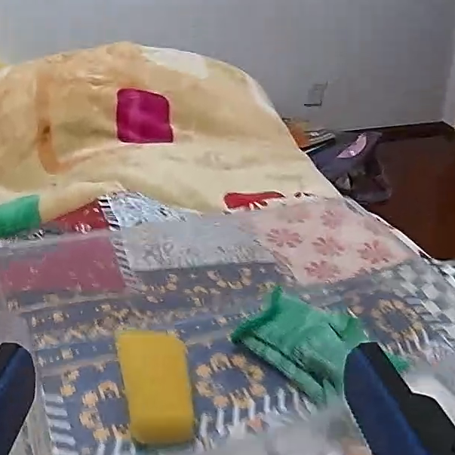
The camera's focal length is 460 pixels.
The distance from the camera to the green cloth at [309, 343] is 261 mm.
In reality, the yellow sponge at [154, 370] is 34 mm wide.
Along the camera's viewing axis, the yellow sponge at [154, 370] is 233 mm out.
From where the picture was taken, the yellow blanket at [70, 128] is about 619 mm away.
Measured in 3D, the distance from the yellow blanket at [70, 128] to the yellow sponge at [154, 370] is 465 mm.
